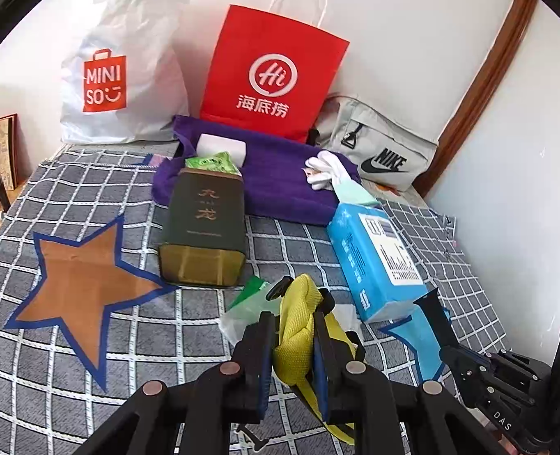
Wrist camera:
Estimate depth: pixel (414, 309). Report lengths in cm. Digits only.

28.4

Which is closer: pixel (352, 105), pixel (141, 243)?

pixel (141, 243)

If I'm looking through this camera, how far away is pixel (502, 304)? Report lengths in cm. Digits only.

46.9

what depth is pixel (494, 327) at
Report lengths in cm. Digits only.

34.9

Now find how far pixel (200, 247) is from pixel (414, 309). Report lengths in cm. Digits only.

27.1

